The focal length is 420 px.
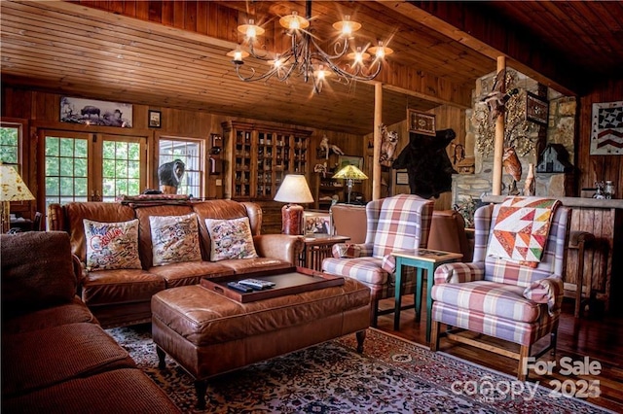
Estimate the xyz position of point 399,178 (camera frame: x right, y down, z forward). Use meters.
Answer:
(1.91, -0.62, 9.05)

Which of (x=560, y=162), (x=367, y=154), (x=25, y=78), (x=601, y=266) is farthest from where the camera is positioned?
(x=367, y=154)

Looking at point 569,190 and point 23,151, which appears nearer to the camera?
point 23,151

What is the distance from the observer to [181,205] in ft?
12.5

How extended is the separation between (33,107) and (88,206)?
290 centimetres

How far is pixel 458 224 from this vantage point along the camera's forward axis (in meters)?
4.21

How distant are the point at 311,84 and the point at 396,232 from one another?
11.7ft

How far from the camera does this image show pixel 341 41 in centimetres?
533

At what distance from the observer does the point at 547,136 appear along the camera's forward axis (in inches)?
267

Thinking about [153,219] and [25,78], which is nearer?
[153,219]

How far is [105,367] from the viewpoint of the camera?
4.75ft

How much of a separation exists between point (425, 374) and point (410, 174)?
658 cm

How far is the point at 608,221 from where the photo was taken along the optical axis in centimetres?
395

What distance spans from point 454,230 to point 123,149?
4681 mm

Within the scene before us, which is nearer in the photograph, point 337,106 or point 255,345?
point 255,345

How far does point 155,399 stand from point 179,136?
5802mm

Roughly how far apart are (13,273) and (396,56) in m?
5.16

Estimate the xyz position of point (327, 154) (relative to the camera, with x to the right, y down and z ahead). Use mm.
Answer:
(319, -1055, 8297)

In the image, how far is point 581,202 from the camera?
4059 mm

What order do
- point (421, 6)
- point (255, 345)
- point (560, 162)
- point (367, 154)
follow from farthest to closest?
point (367, 154) > point (560, 162) > point (421, 6) > point (255, 345)

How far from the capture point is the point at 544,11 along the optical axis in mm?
4012

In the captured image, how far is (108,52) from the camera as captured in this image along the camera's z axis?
4738 millimetres

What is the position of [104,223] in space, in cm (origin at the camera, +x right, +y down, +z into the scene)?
(-162, 13, 327)
